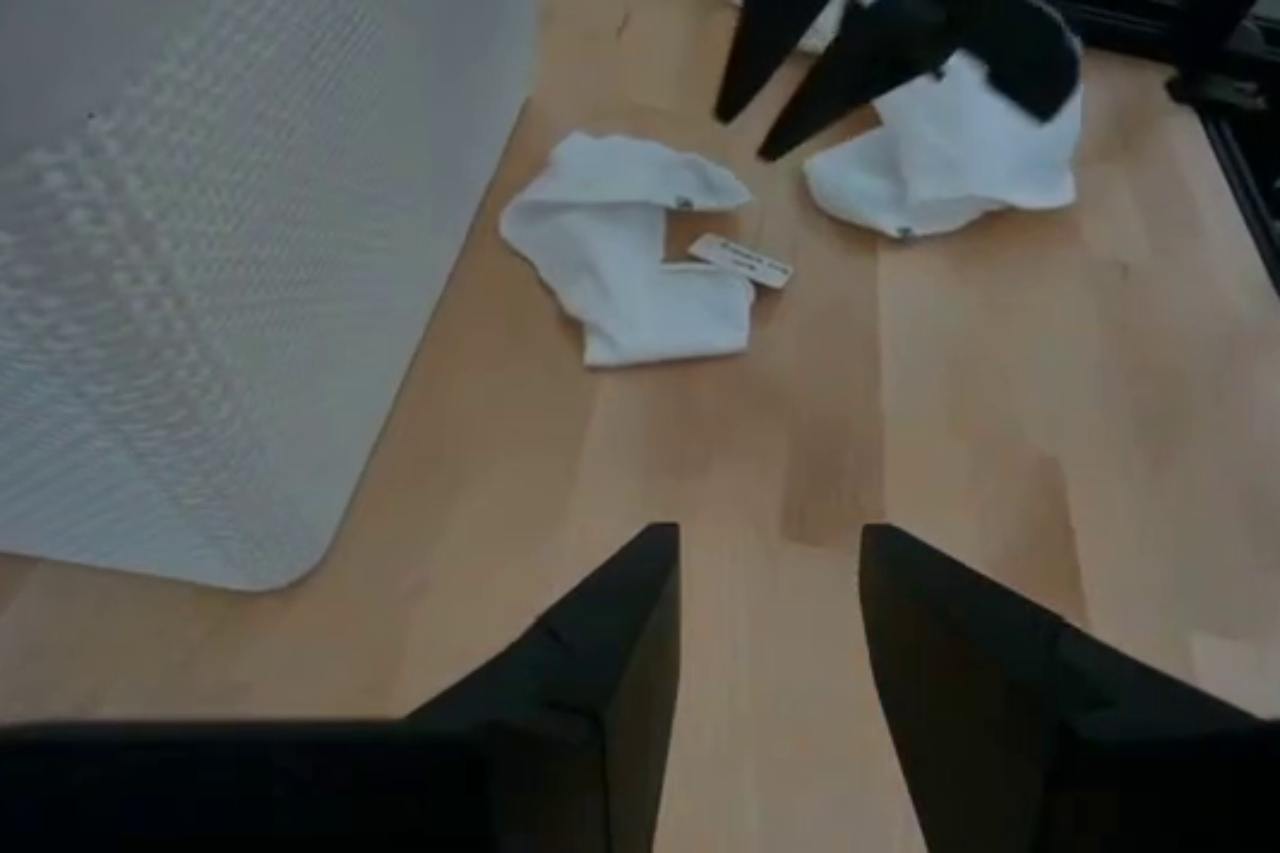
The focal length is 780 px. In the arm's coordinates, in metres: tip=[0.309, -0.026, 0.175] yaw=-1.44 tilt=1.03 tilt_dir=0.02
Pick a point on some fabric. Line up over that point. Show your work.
Fabric: at (661, 311)
Where the gripper would land: (638, 827)
Offset right in the image ≈ -0.002 m
Offset up in the image ≈ 0.207 m
Image right, in the arm's axes = (cos(yaw), sin(yaw)) = (cos(-1.44), sin(-1.44)) = (0.130, -0.991)
Image up, in the arm's axes = (-sin(yaw), cos(yaw)) = (0.991, 0.130)
Move = offset right × image right + offset up × image up = -0.002 × (0.130, -0.991) + 0.207 × (0.991, 0.130) = (0.205, 0.029) m
Goal = tip + move = (0.309, -0.026) + (0.205, 0.029) = (0.514, 0.003) m
Length of the move = √(0.205² + 0.029²) = 0.207 m
Already lined up (within 0.02 m)? 0.207 ≥ 0.02, so no
